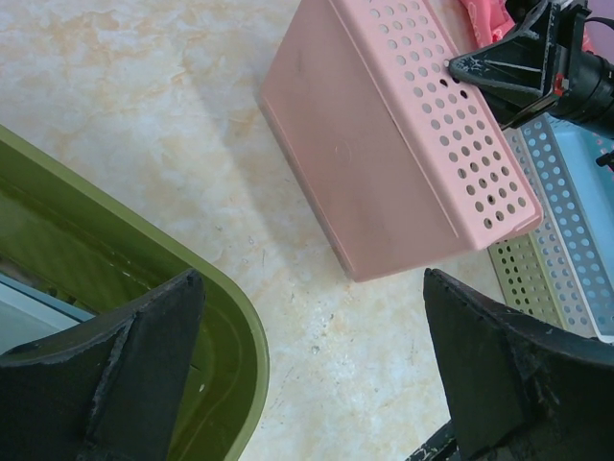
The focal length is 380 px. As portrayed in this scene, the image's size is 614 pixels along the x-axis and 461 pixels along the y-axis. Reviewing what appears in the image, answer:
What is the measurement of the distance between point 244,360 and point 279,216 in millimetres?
220

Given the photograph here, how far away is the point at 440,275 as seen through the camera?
132mm

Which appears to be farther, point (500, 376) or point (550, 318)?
point (550, 318)

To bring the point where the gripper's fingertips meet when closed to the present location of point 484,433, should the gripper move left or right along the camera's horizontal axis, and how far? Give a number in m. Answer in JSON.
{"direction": "right", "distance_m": 0.043}

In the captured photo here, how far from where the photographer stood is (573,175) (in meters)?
0.569

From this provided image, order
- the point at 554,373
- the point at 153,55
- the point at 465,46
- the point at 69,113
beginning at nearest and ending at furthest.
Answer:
the point at 554,373 < the point at 69,113 < the point at 153,55 < the point at 465,46

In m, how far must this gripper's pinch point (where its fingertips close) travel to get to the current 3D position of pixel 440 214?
0.183

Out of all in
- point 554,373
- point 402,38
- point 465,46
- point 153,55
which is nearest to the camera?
point 554,373

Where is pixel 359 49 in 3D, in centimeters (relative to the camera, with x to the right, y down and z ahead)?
(3.8, -14.7, 30.1)

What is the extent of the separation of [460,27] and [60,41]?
2.032ft

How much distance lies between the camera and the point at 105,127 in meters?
0.408

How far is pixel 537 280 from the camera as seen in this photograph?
0.484m

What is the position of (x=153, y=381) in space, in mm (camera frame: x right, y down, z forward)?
(-44, 42, 104)

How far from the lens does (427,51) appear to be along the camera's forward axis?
1.028ft

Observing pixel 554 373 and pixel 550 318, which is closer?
pixel 554 373

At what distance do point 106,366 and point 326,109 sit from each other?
12.87 inches

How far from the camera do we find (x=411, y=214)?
1.069 ft

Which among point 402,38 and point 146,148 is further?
point 146,148

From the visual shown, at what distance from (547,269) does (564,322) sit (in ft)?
0.220

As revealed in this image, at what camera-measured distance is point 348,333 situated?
447 millimetres

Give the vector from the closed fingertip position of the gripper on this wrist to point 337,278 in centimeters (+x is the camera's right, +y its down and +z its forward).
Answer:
(3.0, 3.8, 31.1)

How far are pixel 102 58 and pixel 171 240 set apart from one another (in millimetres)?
313

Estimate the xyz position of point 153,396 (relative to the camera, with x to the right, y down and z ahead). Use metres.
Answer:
(-0.044, 0.046, 0.104)

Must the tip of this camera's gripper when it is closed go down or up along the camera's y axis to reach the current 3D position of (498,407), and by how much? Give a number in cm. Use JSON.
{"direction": "down", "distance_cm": 2.3}

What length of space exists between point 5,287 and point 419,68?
1.033 feet

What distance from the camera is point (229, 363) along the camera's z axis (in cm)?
32.6

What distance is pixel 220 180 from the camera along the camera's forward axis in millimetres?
439
